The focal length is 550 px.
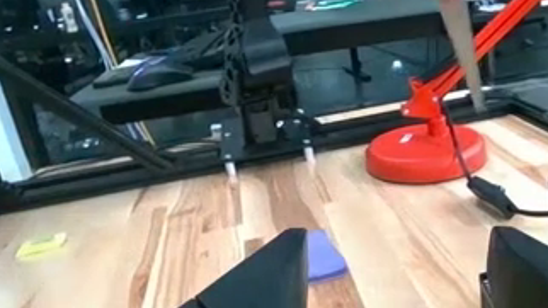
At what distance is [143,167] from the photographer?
78.1 centimetres

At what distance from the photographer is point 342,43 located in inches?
41.53

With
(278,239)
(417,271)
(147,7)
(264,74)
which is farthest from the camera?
(147,7)

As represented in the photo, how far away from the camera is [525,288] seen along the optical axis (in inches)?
3.22

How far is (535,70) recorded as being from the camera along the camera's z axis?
372.8 centimetres

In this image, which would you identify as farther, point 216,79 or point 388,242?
point 216,79

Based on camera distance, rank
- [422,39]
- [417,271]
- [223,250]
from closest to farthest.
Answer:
[417,271] → [223,250] → [422,39]

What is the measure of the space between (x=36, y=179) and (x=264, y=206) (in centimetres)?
36.7

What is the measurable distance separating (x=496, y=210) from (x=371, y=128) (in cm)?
29.3

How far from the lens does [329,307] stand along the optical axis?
1.400ft

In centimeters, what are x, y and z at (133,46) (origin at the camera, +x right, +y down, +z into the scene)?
(-87.0, -68.0, 365.9)

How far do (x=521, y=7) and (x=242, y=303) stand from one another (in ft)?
2.072

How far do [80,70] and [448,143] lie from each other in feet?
11.095

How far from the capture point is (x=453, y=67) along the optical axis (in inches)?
25.23

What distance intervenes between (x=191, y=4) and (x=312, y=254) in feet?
10.903

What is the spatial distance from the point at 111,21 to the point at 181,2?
443mm

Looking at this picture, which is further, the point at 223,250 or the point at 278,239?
the point at 223,250

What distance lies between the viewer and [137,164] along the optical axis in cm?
79.4

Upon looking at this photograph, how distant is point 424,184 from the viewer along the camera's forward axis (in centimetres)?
60.5

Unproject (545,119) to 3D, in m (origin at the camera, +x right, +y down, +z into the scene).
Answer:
(0.365, -0.046, 0.696)

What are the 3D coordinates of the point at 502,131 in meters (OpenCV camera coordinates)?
(0.312, -0.030, 0.715)

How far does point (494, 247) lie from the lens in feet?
0.317

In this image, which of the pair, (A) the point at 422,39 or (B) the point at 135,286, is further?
(A) the point at 422,39
